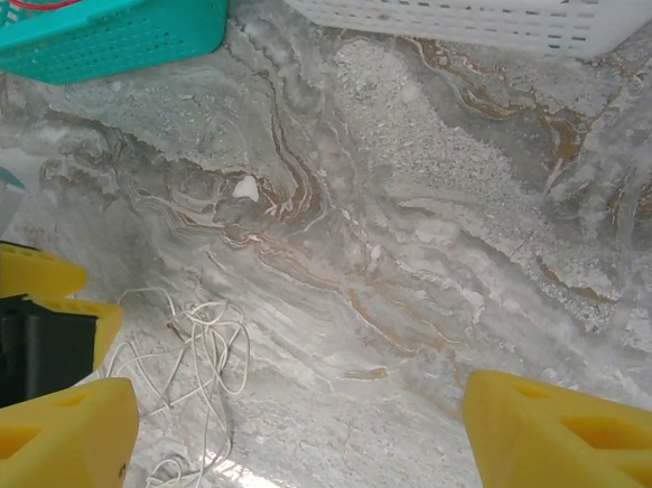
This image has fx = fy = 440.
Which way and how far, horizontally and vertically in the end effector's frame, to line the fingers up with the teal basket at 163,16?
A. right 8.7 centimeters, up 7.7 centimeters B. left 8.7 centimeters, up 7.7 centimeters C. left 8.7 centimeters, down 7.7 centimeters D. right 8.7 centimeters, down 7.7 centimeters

B.

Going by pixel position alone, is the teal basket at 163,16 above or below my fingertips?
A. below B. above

B.

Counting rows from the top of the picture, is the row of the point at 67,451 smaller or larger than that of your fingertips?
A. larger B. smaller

A.

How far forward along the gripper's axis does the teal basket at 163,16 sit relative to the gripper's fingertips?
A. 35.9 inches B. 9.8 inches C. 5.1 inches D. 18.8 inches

B.

